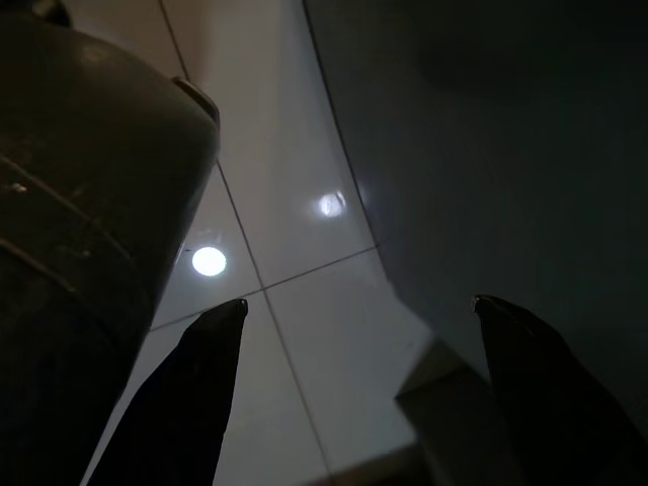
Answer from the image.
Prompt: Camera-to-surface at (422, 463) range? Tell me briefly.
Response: Estimated at 0.843 m.

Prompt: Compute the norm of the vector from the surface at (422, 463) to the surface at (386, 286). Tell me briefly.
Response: Roughly 0.391 m.

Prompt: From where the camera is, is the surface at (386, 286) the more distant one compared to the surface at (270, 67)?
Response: Yes

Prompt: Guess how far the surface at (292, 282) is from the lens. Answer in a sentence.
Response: Its depth is about 0.700 m.

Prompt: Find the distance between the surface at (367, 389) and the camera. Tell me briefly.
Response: Maybe 0.804 m.

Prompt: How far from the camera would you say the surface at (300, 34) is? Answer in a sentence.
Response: The camera is 0.601 m from the surface at (300, 34).

